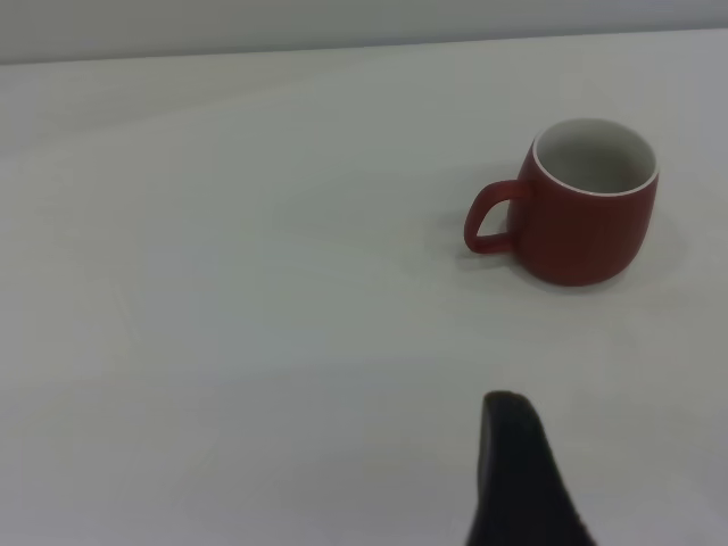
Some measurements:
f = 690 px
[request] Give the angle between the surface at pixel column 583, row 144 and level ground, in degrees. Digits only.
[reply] 83
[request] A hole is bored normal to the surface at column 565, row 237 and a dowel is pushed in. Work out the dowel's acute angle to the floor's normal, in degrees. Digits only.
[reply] 90
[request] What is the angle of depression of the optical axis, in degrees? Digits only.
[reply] 49
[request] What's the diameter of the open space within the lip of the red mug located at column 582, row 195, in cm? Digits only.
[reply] 8
